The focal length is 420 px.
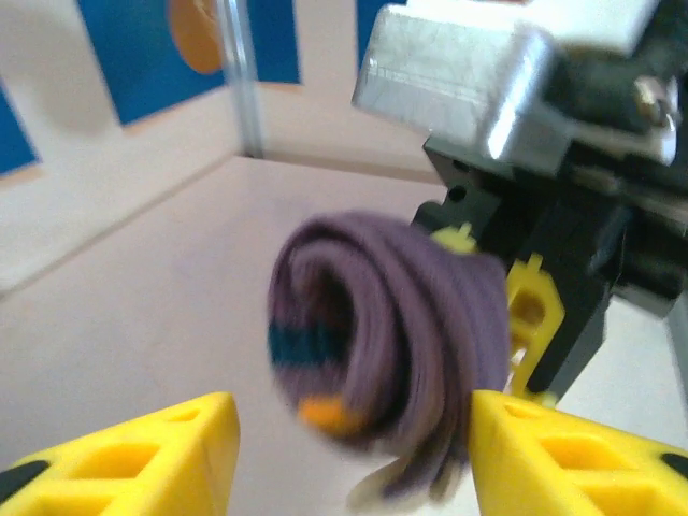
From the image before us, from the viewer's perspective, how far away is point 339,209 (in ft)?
2.080

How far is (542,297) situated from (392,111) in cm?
7.0

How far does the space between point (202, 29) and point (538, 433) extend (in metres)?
0.810

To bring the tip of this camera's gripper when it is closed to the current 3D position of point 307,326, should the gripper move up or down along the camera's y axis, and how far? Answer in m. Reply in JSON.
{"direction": "up", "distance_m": 0.020}

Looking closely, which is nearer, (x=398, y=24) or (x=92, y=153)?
(x=398, y=24)

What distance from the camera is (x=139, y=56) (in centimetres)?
61.1

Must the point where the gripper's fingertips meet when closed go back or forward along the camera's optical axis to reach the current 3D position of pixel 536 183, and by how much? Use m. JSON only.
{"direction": "forward", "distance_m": 0.035}

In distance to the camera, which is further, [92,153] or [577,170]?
[92,153]

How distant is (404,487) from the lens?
0.320 feet

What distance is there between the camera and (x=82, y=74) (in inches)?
21.30

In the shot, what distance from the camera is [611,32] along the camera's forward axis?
7.2 cm

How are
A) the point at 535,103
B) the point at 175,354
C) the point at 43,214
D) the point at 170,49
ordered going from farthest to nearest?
1. the point at 170,49
2. the point at 43,214
3. the point at 175,354
4. the point at 535,103

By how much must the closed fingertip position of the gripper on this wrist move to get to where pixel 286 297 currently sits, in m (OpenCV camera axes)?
(-0.014, -0.026, 0.001)

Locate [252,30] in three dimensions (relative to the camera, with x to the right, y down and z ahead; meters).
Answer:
(-0.166, -0.407, 0.754)

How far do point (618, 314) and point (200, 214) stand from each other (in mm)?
557

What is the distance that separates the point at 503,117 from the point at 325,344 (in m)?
0.057

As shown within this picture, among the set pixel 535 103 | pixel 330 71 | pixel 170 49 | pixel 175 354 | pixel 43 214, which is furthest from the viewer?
pixel 330 71

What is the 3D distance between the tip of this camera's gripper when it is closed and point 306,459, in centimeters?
26.0

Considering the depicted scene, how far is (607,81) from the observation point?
8.2 cm

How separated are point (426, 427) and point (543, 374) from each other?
53mm

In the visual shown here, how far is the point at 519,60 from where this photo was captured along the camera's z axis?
7.3cm

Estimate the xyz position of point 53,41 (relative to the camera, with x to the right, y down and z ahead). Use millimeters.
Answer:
(-350, -260, 503)

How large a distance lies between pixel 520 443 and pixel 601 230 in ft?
0.244

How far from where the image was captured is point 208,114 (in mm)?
761

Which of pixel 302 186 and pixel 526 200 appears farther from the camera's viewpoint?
pixel 302 186

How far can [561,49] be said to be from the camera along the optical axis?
7.4cm

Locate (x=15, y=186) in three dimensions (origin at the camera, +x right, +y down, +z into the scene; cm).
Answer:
(-39.2, -8.4, 49.8)
